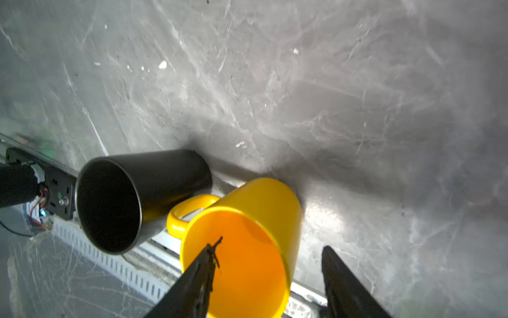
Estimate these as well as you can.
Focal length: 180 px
Would a coin placed midway between the yellow mug seen at (256, 216) and the black mug seen at (140, 201) be on the right of the black mug seen at (140, 201) in the photo? yes
A point further along the ray from the black mug seen at (140, 201) past the yellow mug seen at (256, 216) lies on which side of the yellow mug seen at (256, 216), right or left? right
